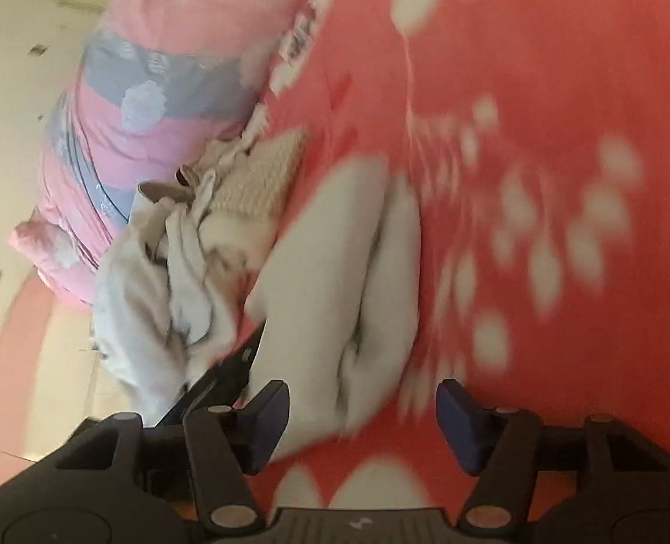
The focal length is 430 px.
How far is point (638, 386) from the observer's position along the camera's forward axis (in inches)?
3.68

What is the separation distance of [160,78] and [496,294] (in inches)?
32.68

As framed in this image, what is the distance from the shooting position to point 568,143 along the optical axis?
0.138 meters

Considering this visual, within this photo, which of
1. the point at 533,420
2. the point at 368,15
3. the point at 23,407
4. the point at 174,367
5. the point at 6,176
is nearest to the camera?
the point at 533,420

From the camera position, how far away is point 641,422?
0.293 feet

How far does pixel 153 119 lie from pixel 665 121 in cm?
87.8

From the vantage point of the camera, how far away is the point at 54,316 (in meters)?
1.092

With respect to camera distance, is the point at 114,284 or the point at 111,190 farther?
the point at 111,190

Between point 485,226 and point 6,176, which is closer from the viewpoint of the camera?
point 485,226

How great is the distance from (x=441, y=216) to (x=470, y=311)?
0.185ft

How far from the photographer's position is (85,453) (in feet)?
0.224

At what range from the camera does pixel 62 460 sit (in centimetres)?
6.2

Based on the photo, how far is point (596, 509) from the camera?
4.7cm

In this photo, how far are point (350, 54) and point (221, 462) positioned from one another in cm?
44.5

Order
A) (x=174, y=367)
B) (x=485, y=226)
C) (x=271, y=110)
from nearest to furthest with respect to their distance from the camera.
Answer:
(x=485, y=226) → (x=174, y=367) → (x=271, y=110)

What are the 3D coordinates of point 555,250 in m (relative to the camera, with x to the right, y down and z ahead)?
(0.076, -0.008, 0.135)

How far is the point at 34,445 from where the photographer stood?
0.905m

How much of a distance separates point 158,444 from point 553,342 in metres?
0.119

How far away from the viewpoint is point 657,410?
8.6cm

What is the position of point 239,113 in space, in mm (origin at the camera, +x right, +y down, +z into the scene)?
(-199, -327, 833)

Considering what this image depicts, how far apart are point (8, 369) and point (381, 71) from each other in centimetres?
127.3

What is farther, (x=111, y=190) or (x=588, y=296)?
(x=111, y=190)

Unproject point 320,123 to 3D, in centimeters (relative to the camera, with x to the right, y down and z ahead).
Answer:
(-1.6, -16.2, 45.1)
